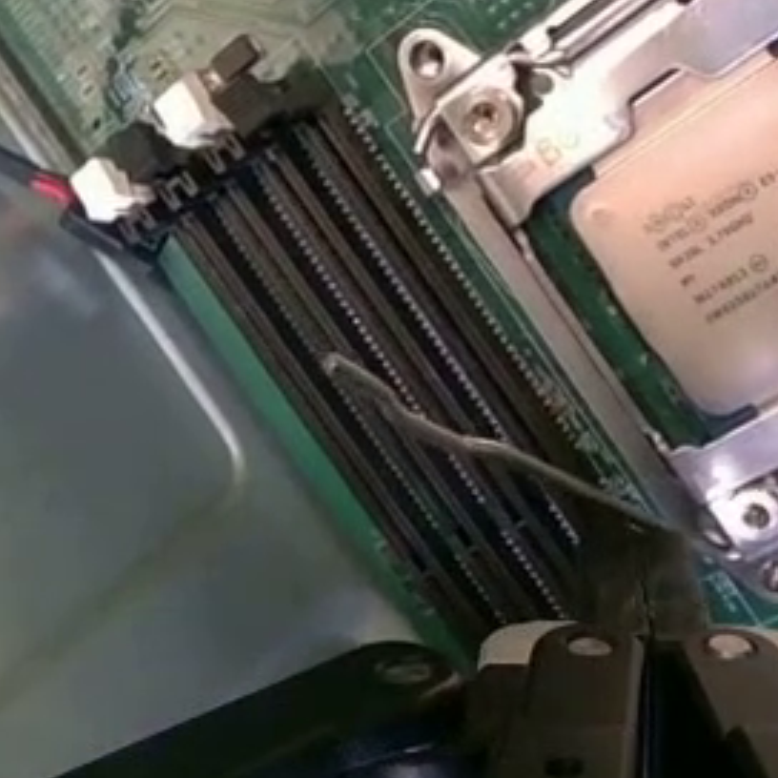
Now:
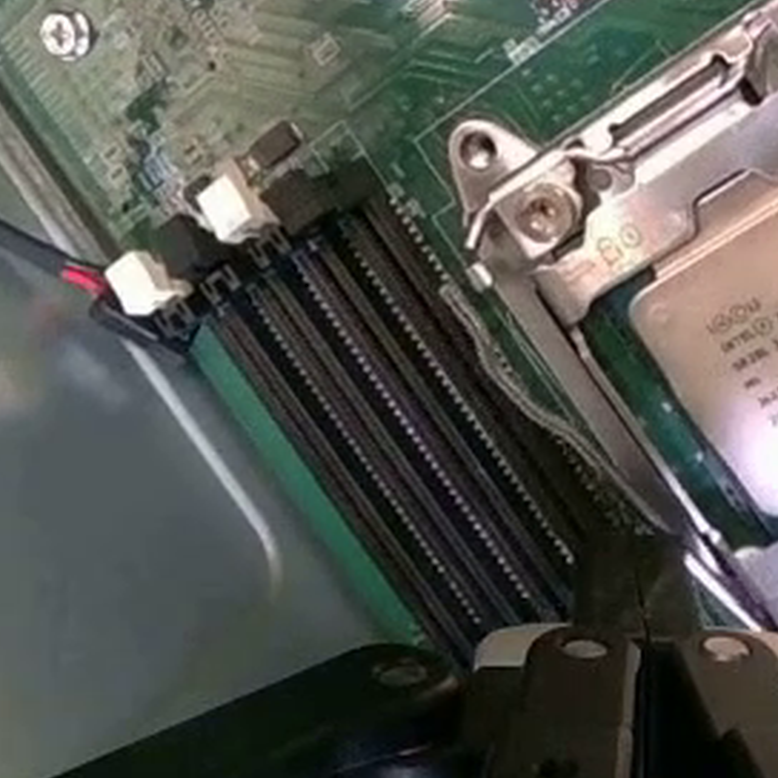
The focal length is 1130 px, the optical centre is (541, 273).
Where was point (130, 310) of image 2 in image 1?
[93, 216]
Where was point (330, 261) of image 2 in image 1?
[286, 170]
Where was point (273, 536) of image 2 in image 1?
[237, 439]
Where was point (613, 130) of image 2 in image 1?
[551, 32]
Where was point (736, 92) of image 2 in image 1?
out of view
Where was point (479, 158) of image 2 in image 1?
[428, 67]
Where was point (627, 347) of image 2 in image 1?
[570, 248]
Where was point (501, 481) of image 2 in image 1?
[455, 386]
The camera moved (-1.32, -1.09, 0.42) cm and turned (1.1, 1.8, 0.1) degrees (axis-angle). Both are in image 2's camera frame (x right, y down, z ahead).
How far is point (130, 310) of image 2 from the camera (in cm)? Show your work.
Match in image 1: (93, 216)
Lens distortion: small
With the camera's turn undone = (93, 216) rotated by (-1.1, -1.8, -0.1) degrees = (52, 238)
Shift in x = 52 − 130 = -78 px
Pixels from centre = 52 − 541 = -489 px
Depth = (focal length × move right − pixels from centre × move ahead) / shift = (1130 × (-1.32) − (-489) × 0.42) / (-78) = (-1491.6 − (-205.38)) / (-78) = -1286.22 / (-78) = 16.5 cm
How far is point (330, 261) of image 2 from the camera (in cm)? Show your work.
Match in image 1: (286, 170)
Lens distortion: small
With the camera's turn undone = (286, 170) rotated by (-1.1, -1.8, -0.1) degrees = (249, 192)
Shift in x = 249 − 330 = -81 px
Pixels from centre = 249 − 541 = -292 px
Depth = (focal length × move right − pixels from centre × move ahead) / shift = (1130 × (-1.32) − (-292) × 0.42) / (-81) = (-1491.6 − (-122.64)) / (-81) = -1368.96 / (-81) = 16.9 cm
